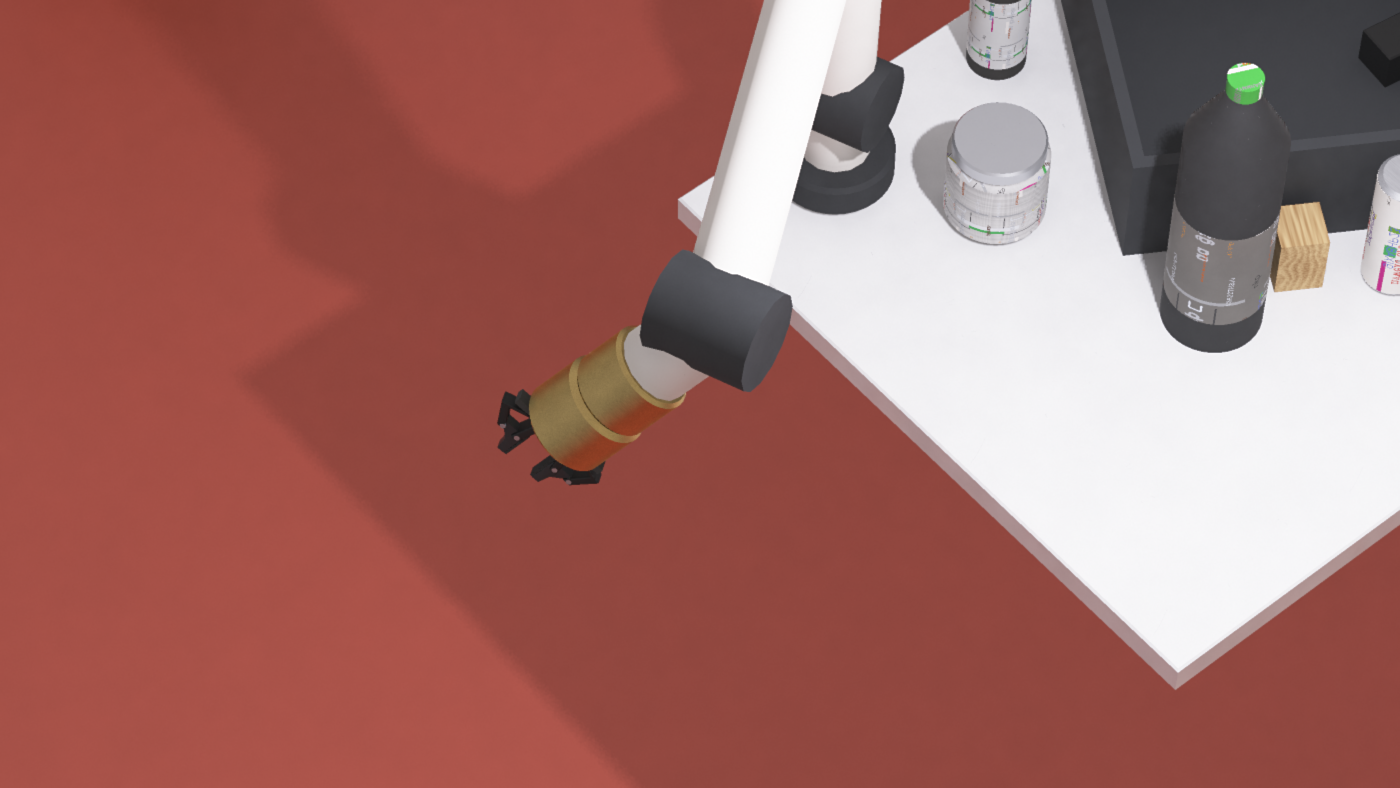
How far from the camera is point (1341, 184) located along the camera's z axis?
13.781 ft

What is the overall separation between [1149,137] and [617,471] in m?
1.000

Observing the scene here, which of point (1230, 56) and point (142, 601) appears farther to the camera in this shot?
point (142, 601)

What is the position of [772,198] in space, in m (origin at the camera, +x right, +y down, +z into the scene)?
(0.055, -0.148, 3.732)

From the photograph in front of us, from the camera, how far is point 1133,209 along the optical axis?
418.8 centimetres

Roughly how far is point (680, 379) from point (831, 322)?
501mm

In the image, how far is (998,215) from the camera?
420.6 centimetres

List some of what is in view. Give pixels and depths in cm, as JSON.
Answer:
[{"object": "jar", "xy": [997, 173], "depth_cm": 416.9}]

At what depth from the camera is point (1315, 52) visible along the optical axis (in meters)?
4.370

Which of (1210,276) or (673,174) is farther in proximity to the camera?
(673,174)

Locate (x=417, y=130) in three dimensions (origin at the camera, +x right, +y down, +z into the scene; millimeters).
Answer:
(-309, -288, 5403)

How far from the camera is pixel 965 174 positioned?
4188 mm

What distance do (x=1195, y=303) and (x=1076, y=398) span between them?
0.128 meters

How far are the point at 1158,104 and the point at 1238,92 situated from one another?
1.274ft

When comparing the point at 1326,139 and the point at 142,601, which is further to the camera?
the point at 142,601

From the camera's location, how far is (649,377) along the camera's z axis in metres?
3.717

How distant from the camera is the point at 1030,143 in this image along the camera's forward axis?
418.9cm

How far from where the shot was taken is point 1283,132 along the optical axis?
4002 millimetres
